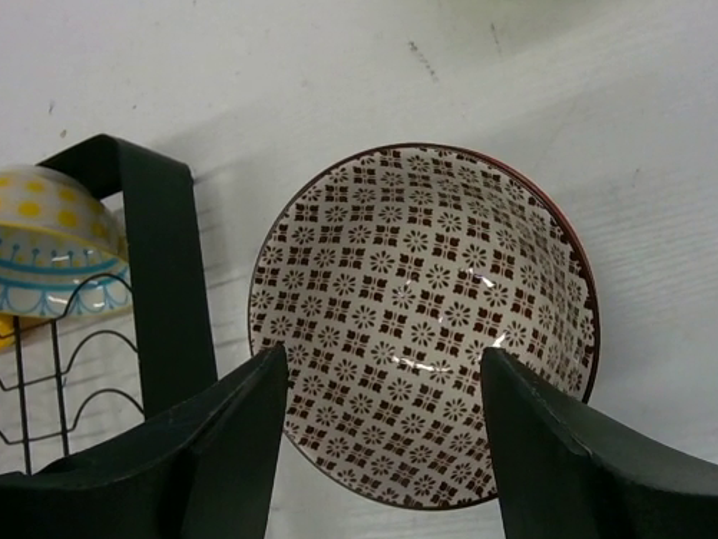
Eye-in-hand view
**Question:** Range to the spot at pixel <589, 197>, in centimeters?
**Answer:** It's about 24.3 cm away.

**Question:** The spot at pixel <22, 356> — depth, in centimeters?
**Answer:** Maybe 38.3 cm.

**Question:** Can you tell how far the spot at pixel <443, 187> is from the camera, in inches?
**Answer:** About 7.5 in.

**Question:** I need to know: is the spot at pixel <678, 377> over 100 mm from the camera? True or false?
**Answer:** True

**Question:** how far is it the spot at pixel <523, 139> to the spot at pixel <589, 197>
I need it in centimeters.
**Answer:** The distance is about 4.1 cm.

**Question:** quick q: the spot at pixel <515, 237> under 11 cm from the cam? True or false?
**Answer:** False

